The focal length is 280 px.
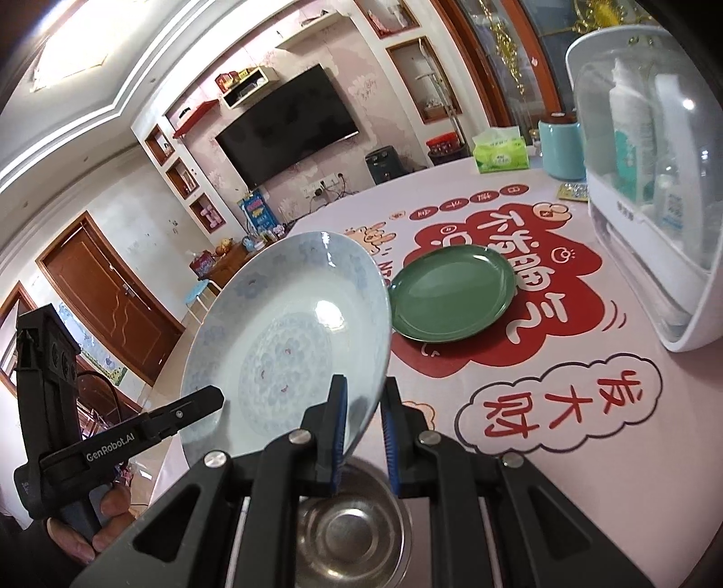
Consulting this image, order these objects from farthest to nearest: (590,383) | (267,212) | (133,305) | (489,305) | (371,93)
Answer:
(133,305) > (267,212) > (371,93) > (489,305) > (590,383)

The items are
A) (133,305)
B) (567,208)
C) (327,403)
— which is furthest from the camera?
(133,305)

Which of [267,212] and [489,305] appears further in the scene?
[267,212]

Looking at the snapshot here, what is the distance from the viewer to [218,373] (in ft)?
0.617

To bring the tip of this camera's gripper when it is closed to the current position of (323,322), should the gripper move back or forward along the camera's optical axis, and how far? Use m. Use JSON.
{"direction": "forward", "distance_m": 0.033}

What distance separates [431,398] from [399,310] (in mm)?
137

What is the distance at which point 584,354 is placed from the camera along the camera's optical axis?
0.686 feet

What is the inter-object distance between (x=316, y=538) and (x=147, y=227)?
3968 millimetres

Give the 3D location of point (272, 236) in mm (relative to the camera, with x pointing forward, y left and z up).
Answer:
(2221, 781, 648)

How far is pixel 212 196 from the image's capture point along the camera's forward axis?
2.187 metres

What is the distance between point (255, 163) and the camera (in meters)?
1.958

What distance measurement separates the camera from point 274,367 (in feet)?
0.546

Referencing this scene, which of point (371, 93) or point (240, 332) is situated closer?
point (240, 332)

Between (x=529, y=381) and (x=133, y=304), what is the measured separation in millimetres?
3792

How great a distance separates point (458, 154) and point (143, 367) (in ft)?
12.470

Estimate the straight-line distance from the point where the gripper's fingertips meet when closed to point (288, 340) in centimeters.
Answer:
6.7

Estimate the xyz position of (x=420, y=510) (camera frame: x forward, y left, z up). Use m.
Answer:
(0.191, -0.050, -0.172)

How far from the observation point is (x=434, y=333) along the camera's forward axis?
317 mm

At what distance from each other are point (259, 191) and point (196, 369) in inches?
96.69

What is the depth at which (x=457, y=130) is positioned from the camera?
1438 millimetres

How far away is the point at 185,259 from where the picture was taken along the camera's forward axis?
10.634 ft

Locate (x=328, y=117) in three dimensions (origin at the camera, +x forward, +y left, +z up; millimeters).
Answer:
(1630, 250, 1410)

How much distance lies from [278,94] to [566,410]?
2.311m

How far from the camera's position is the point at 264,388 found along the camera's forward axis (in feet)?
0.532

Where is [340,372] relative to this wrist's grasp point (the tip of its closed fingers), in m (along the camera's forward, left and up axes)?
(0.010, 0.013, 0.005)

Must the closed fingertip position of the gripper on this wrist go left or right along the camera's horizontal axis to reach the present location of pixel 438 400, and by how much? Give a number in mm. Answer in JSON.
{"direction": "right", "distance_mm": 75}

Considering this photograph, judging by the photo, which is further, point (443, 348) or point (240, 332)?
point (443, 348)
